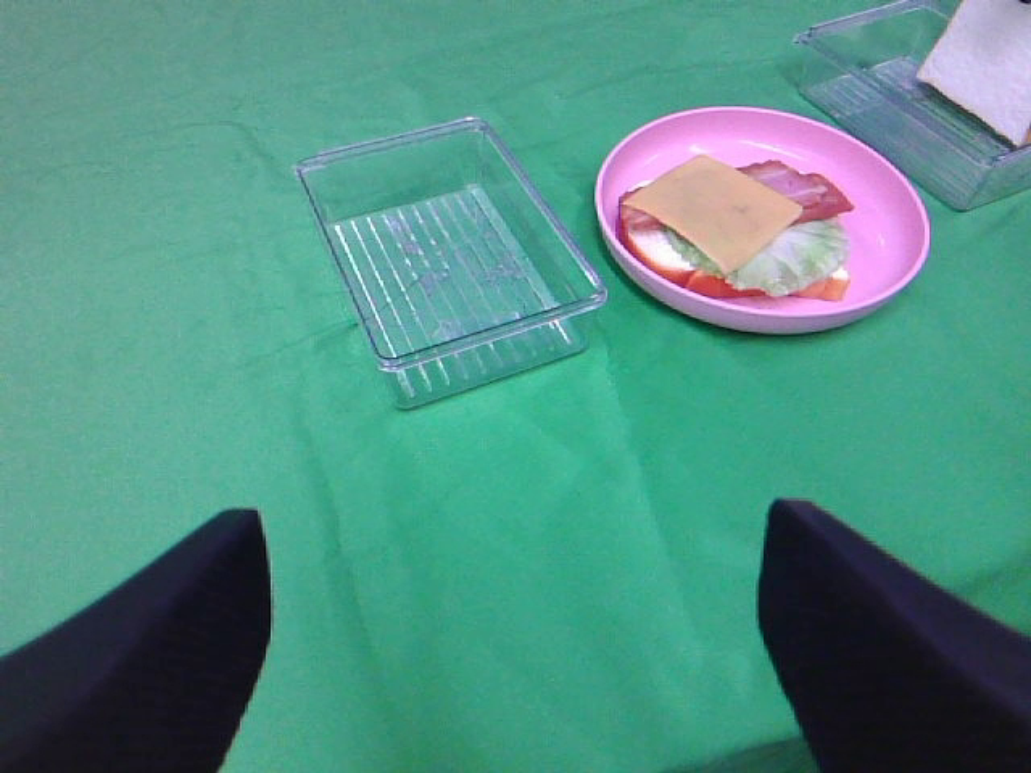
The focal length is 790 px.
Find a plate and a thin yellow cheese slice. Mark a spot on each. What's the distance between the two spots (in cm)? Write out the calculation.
Plate: at (886, 226), depth ≈ 53.0 cm
Thin yellow cheese slice: at (711, 202), depth ≈ 51.0 cm
Offset in the image plane ≈ 12.1 cm
Depth offset = 53.0 − 51.0 = 2.0 cm
Straight-line distance = √(offset in the image plane² + depth offset²) = √(12.1² + 2.0²) = 12.3 cm
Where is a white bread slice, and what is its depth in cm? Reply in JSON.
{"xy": [978, 63], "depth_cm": 61.6}
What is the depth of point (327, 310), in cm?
49.4
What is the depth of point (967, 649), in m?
0.078
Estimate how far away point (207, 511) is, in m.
0.403
